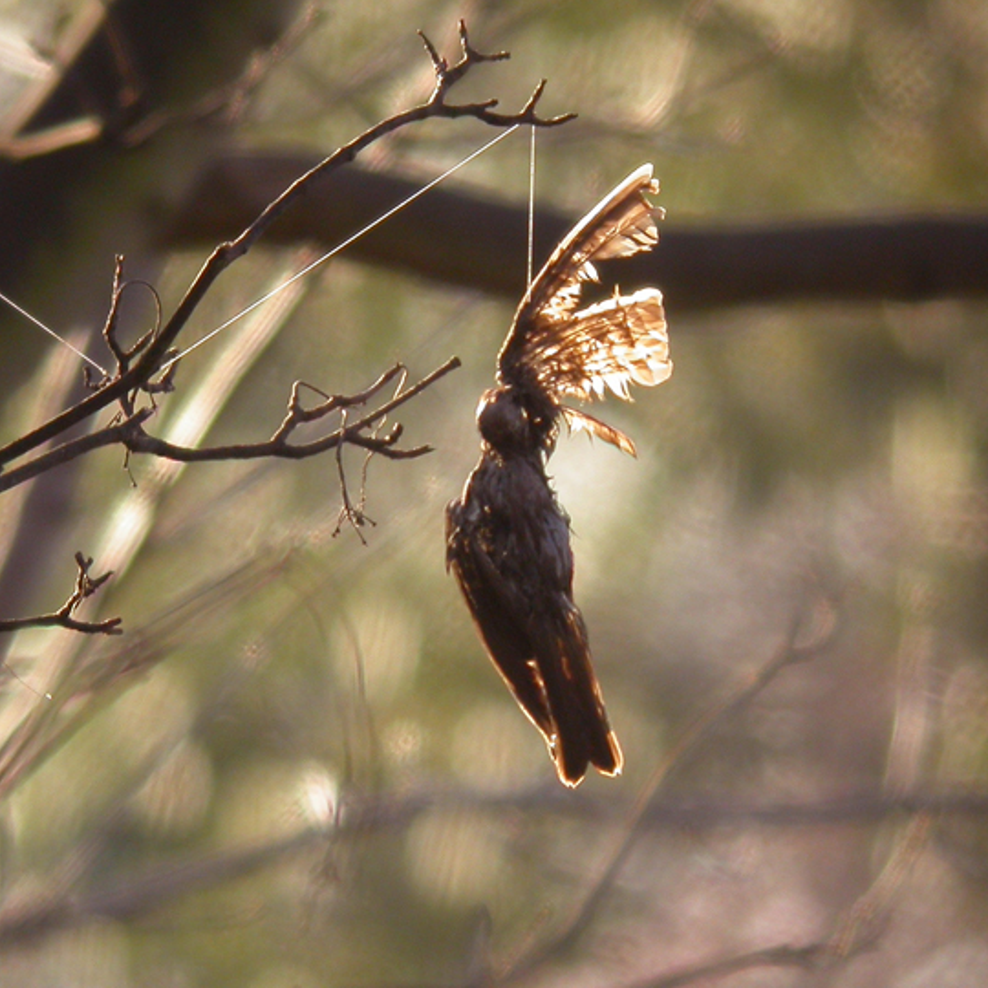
Which of the thin wire-like thread at <346, 242> or the small twig at <341, 160> is the shorter distance from the camera? Reply in plain English. Answer: That would be the small twig.
Which measures more along its longest side: the bird hanging upside down or the small twig at <341, 160>? Reply in plain English. Answer: the bird hanging upside down
